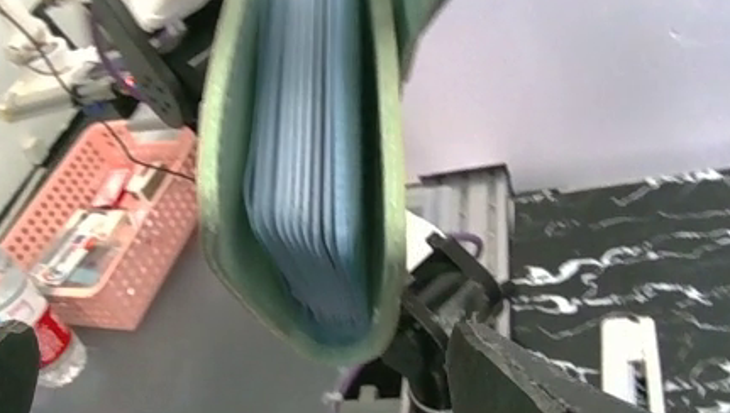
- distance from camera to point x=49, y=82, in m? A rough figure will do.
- 1.32 m or so.
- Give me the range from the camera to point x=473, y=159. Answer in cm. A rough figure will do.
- 83 cm or so.
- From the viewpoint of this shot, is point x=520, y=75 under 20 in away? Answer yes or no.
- no
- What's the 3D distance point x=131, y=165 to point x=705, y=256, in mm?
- Looks like 723 mm.
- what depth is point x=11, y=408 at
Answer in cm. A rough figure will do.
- Estimated at 12 cm.
